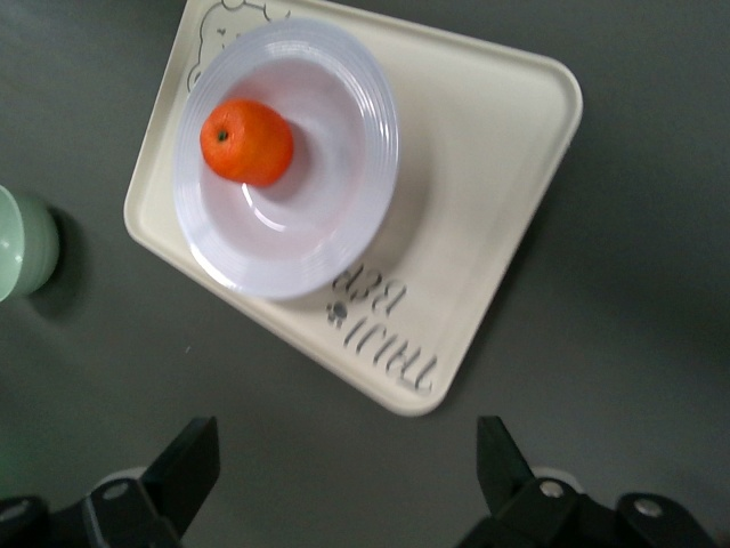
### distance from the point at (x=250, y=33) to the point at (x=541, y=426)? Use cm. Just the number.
38.8

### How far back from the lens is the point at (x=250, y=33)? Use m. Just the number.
0.375

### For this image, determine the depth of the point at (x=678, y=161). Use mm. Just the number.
271

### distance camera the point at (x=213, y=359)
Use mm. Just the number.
424

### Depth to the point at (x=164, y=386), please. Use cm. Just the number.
45.0

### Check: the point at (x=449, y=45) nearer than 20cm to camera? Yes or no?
no

